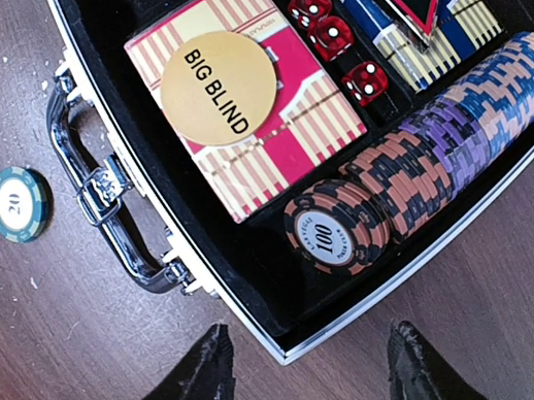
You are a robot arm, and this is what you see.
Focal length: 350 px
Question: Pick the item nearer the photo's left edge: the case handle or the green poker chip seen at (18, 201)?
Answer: the green poker chip

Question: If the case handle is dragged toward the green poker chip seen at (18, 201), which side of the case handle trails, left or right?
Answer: right

